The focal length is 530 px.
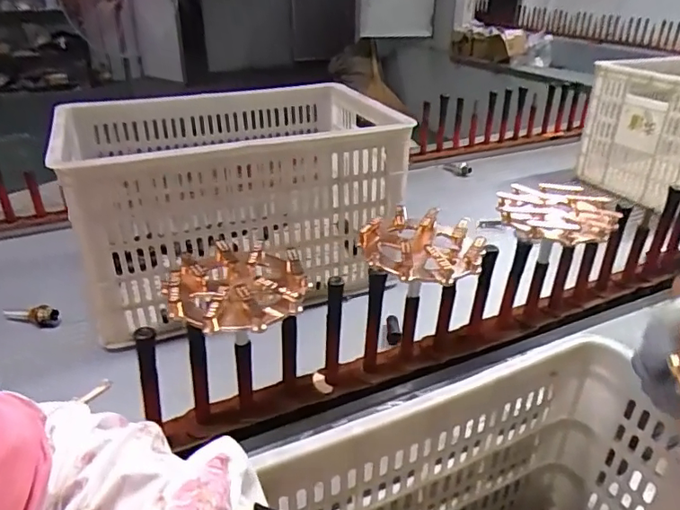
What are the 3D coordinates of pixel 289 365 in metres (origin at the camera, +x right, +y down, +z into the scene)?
(-0.059, 0.130, 0.620)

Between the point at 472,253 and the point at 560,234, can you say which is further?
the point at 560,234

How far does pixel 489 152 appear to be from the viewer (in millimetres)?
1363

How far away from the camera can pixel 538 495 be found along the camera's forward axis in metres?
0.679

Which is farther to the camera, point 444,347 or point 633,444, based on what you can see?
point 444,347

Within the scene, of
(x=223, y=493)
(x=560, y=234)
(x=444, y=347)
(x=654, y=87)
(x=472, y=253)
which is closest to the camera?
(x=223, y=493)

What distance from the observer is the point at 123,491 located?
0.304 metres

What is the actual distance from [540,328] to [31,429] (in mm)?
621

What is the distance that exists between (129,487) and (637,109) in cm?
113.3

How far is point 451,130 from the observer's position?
1.303 m

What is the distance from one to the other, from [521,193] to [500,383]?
28.1cm

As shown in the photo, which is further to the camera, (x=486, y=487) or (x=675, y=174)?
(x=675, y=174)

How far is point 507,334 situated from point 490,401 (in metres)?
0.204

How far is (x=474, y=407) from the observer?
509mm

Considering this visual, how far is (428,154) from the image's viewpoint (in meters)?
1.328

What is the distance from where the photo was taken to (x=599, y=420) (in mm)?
588

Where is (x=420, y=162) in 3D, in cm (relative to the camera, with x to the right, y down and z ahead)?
(20.5, -23.5, 133.6)

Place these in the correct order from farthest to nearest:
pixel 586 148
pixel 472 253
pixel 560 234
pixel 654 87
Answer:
pixel 586 148 → pixel 654 87 → pixel 560 234 → pixel 472 253

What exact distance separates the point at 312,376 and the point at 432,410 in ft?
0.617

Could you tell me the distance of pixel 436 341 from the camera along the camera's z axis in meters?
0.700

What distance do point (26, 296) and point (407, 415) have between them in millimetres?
695

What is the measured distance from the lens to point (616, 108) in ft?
3.624

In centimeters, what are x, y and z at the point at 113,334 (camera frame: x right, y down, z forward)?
(-29.1, 10.2, 68.0)
